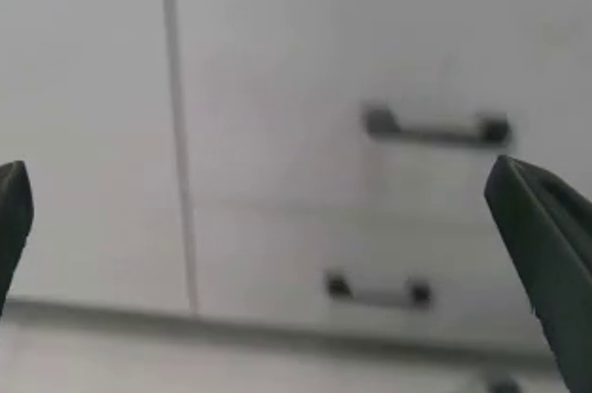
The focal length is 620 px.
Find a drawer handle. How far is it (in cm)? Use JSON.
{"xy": [490, 133], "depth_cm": 40.0}
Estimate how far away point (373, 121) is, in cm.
41.4
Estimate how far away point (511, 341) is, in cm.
58.2
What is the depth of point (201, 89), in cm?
42.4
